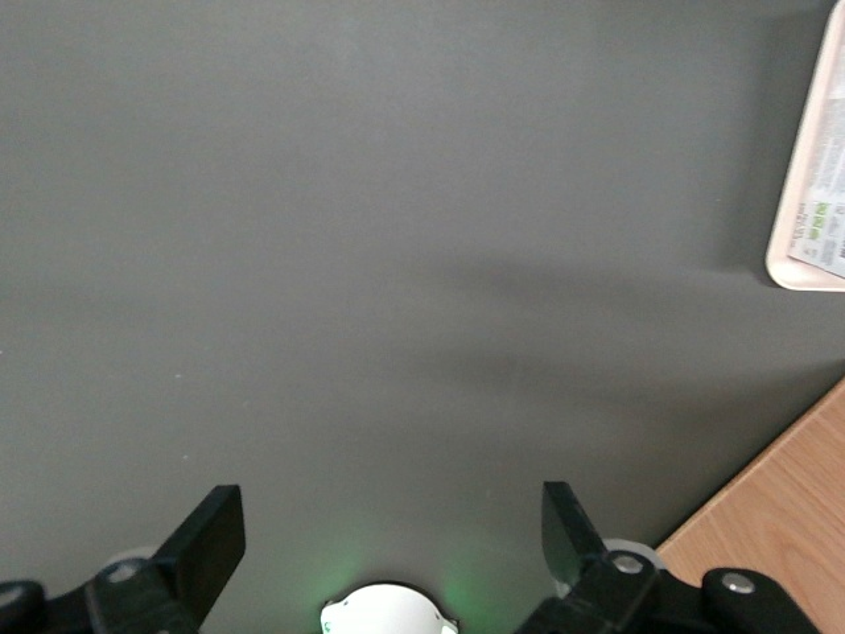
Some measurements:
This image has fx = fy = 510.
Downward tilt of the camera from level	69 degrees
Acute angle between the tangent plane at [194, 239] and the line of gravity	90 degrees
